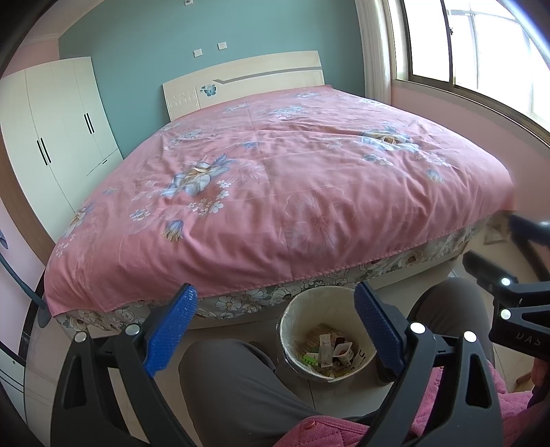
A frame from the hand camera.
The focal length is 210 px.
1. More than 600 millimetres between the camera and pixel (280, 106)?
Yes
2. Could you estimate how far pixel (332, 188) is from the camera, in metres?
0.402 metres
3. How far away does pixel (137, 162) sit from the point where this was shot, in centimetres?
89.2 centimetres
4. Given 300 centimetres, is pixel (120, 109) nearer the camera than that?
Yes
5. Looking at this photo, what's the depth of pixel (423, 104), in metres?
1.290 metres
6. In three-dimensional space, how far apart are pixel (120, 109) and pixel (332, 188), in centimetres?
280.5 centimetres
